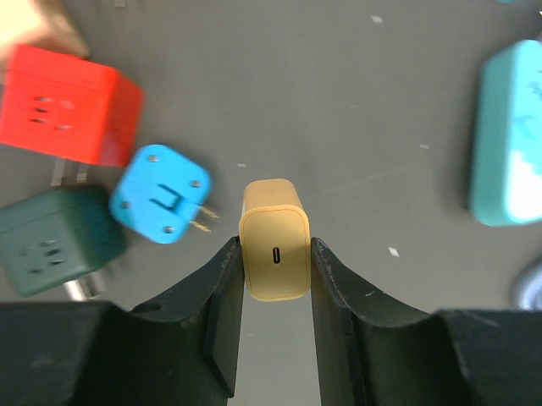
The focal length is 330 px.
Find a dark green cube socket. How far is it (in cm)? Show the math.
Pixel: (52, 241)
Endpoints: (41, 193), (74, 279)
Span in the image = sqrt((74 - 41)^2 + (279 - 193)^2) = 92 px
Physical span ≈ 5.7 cm
Depth = focal length * physical span / span in the image = 330 * 5.7 / 92 = 20.4 cm
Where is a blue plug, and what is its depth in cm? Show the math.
Pixel: (161, 193)
Endpoints: (137, 232), (183, 156)
Span in the image = sqrt((183 - 137)^2 + (232 - 156)^2) = 89 px
Physical span ≈ 6.6 cm
Depth = focal length * physical span / span in the image = 330 * 6.6 / 89 = 24.5 cm
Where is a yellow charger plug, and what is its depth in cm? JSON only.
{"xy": [274, 239], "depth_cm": 13.1}
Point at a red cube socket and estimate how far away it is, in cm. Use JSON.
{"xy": [68, 105], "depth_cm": 19.3}
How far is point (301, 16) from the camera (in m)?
0.255
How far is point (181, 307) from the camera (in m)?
0.073
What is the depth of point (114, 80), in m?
0.195
